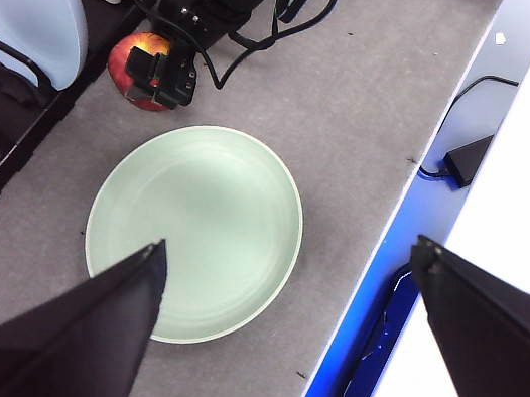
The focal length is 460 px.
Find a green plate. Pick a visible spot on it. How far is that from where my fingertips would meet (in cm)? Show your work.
Where the fingertips would meet: at (290, 252), depth ~ 13.3 cm
Green plate: at (206, 188), depth ~ 45.3 cm
Forward = object depth - fingertip depth = 45.3 - 13.3 = 32.0 cm
Right of the fingertips ~ -8.4 cm
Down from the fingertips ~ 0.2 cm
Total distance = sqrt(forward**2 + right**2 + down**2) = sqrt(32.0**2 + (-8.4)**2 + 0.2**2) = 33.1 cm
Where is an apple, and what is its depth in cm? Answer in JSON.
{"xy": [154, 43], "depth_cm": 45.0}
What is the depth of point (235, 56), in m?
0.513
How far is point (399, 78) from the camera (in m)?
0.486
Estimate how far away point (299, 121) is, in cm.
47.7
